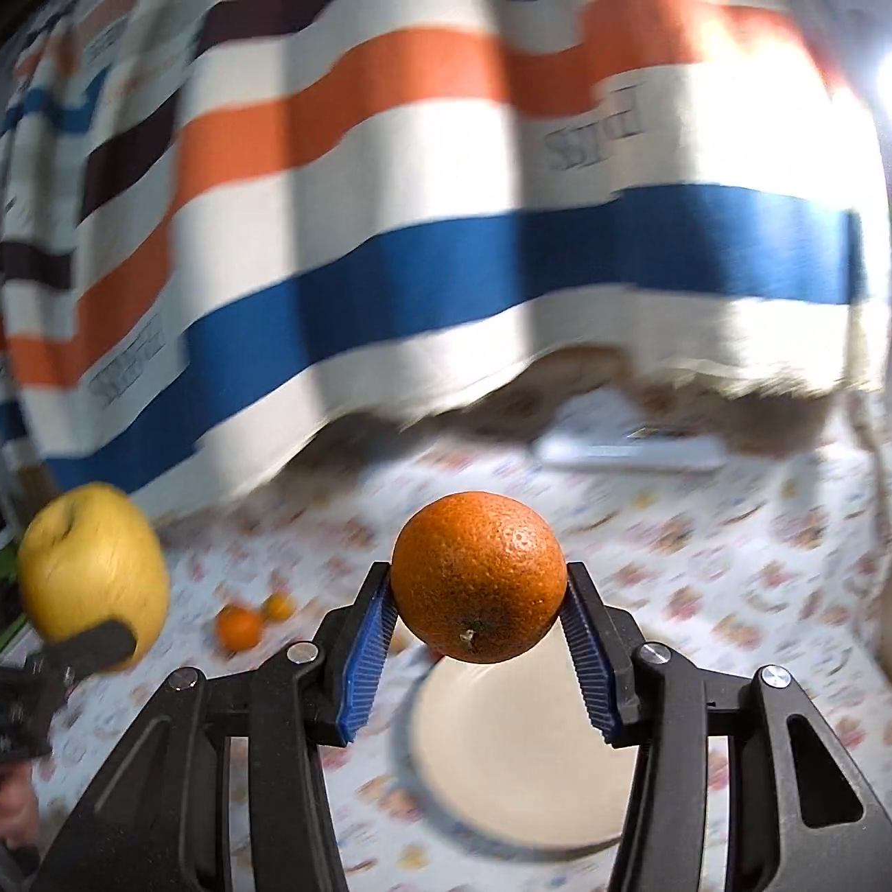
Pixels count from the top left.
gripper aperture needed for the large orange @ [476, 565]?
0.046 m.
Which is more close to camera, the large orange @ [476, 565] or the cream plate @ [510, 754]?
The large orange.
